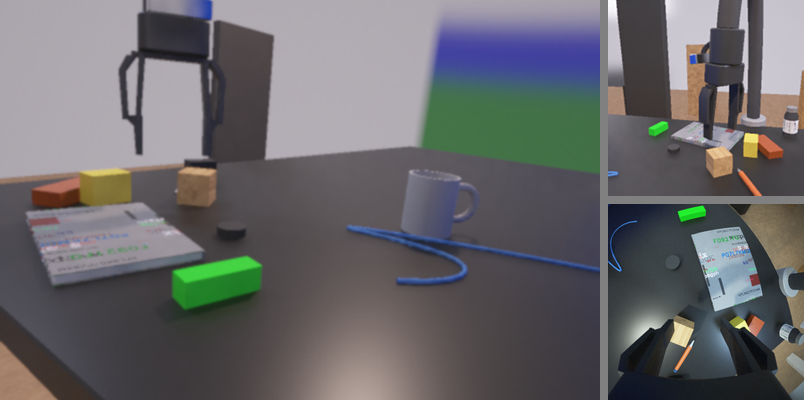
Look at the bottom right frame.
Q: Would you say pixel (793, 245) sits under 900mm away from the camera?
A: No
Q: What is the depth value of the block at (682, 331)? No need to be exact. Answer in a sentence.
A: The block at (682, 331) has a depth from the camera of 194mm.
Q: The book at (727, 267) is less than 400mm from camera, true?
A: Yes
Q: i need the depth for the pen at (684, 356)
No need to be exact. Answer in a sentence.
A: Along the camera's viewing axis, the pen at (684, 356) is 237mm out.
Q: Work out how far the bottle at (790, 333) is from the camera's viewpoint. No need to be exact. Answer in a sentence.
A: The bottle at (790, 333) has a depth from the camera of 202mm.
Q: For pixel (791, 238) and pixel (612, 338), whose distance to the camera is larger? Answer in a sentence.
A: Of the pair pixel (791, 238) and pixel (612, 338), the one farther out is pixel (791, 238).
